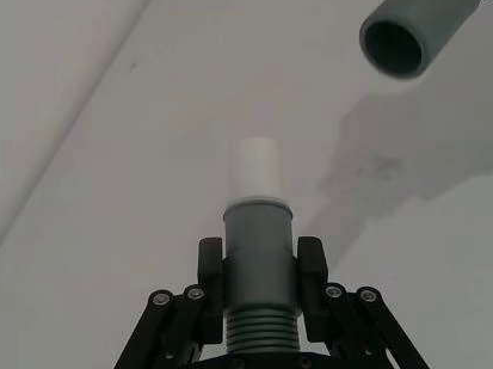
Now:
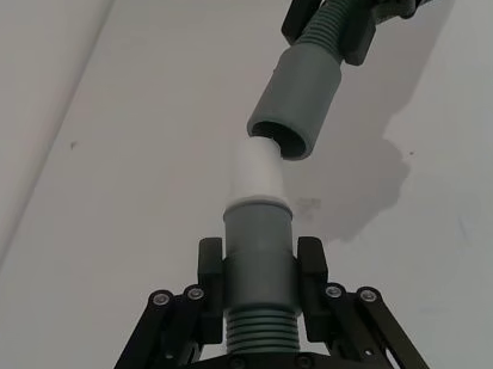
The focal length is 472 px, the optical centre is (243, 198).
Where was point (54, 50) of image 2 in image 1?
out of view
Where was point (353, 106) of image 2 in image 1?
[461, 70]
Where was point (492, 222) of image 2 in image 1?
out of view
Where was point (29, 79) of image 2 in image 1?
out of view
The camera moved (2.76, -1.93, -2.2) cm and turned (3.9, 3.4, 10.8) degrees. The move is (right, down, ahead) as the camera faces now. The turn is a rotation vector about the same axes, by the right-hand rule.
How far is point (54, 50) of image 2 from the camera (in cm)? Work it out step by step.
Match in image 1: out of view, so can't triangulate
Depth: about 58.9 cm
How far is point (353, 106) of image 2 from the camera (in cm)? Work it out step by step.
Match in image 1: (461, 70)
Lens distortion: small
With the camera's turn undone = (461, 70) rotated by (-3.9, -3.4, -10.8) degrees = (401, 72)
Disparity in x = 401 - 353 = 48 px
Pixels from centre = 401 - 243 = 158 px
Depth = (focal length * move right - pixels from centre * move ahead) / disparity = (472 * 2.76 - 158 * (-2.2)) / 48 = (1302.72 - (-347.6)) / 48 = 1650.32 / 48 = 34.4 cm
